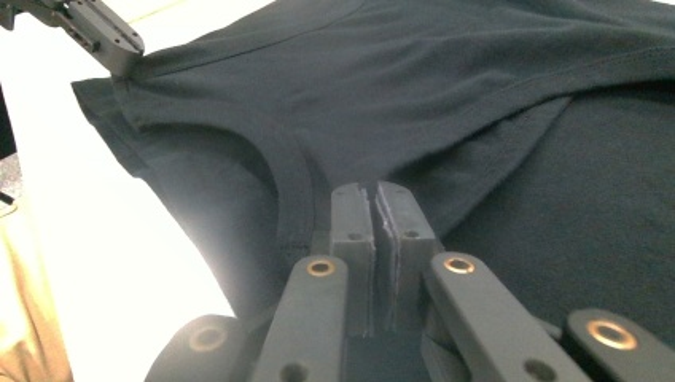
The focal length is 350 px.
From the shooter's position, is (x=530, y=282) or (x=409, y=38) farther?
(x=409, y=38)

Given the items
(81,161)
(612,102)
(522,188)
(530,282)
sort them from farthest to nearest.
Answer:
1. (81,161)
2. (612,102)
3. (522,188)
4. (530,282)

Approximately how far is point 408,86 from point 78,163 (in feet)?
0.713

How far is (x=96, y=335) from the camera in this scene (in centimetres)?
15.6

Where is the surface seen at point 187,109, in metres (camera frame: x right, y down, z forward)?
(-0.097, -0.053, 0.223)

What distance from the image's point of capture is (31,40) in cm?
36.6

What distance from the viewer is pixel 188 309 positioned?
15.1 cm

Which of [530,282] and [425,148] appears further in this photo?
[425,148]

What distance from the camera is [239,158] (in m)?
0.198

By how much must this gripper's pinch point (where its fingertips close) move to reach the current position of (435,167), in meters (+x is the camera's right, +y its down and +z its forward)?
(0.040, -0.018, 0.058)

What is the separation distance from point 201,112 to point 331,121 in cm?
8.6

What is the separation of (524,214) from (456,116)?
6.7cm

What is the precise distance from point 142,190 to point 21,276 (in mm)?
231

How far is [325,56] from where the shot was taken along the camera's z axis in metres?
0.241

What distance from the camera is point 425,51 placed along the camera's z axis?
223 millimetres

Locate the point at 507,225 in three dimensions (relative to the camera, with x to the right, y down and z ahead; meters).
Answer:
(0.069, 0.014, 0.139)

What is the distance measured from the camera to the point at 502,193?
6.08 inches

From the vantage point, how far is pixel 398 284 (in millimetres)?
78

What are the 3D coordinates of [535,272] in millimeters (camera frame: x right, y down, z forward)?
(68, 28, 118)

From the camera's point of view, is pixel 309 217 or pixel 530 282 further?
pixel 309 217

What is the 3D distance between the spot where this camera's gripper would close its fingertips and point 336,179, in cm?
6.0

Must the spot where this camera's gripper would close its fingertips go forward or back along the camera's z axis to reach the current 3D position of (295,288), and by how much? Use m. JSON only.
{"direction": "back", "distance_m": 0.048}

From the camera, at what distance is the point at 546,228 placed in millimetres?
133

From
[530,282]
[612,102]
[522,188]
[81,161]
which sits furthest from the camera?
[81,161]

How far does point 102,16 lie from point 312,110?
0.491 ft

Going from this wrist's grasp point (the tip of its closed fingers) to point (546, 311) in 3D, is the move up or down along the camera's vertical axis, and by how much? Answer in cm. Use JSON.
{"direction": "down", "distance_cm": 3.0}

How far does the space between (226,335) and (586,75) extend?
0.221 m
